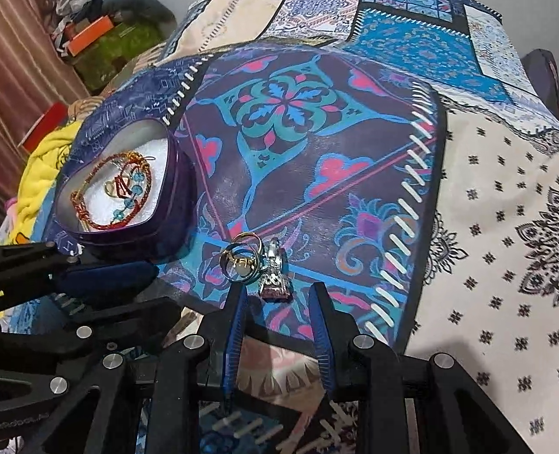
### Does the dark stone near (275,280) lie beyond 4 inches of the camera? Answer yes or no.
Yes.

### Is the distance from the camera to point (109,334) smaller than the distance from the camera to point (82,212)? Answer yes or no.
Yes.

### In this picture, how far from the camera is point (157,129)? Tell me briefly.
Estimated at 6.7 inches.

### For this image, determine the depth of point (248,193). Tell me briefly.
6.3 inches, roughly.

